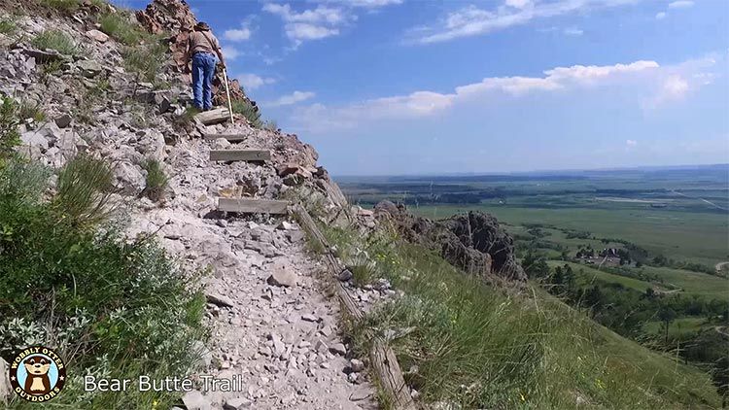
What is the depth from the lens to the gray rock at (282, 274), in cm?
513.3
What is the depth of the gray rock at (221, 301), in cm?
439.5
